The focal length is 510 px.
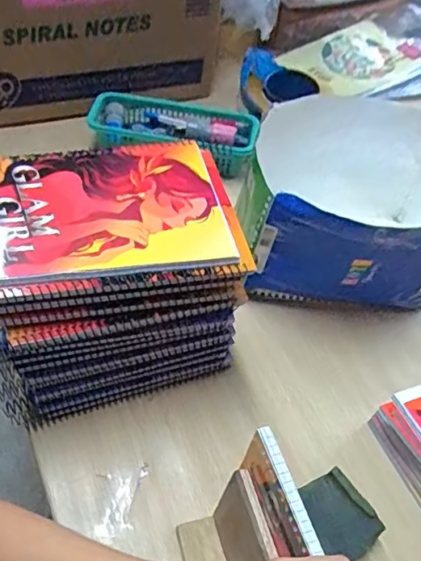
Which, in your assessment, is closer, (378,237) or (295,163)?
(378,237)

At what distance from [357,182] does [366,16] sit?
55.6cm

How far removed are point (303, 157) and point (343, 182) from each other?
0.066m

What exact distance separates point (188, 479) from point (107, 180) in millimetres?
272

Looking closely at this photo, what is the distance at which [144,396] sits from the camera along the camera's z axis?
0.499 m

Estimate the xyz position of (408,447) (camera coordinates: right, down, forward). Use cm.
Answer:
(17.9, 15.4, 45.7)

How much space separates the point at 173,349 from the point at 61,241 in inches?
5.64

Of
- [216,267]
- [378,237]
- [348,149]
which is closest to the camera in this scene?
[216,267]

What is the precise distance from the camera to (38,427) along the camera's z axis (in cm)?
45.0

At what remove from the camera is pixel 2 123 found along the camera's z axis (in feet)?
2.631

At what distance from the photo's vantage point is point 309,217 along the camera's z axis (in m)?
0.513

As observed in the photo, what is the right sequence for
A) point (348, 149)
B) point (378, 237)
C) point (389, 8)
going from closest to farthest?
point (378, 237), point (348, 149), point (389, 8)

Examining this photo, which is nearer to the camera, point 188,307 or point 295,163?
point 188,307

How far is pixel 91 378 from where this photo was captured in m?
0.451

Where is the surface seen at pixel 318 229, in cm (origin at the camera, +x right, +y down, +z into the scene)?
(10.0, -4.1, 51.7)

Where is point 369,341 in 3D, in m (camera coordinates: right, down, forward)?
(0.183, 0.076, 0.608)

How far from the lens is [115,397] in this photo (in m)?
0.485

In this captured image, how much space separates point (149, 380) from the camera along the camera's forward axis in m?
0.491

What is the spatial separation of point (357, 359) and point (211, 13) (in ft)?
1.871

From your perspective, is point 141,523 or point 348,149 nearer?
point 141,523

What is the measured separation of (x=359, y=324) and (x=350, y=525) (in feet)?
0.887

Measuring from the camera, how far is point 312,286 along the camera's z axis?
1.920ft

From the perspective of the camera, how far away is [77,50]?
2.606ft
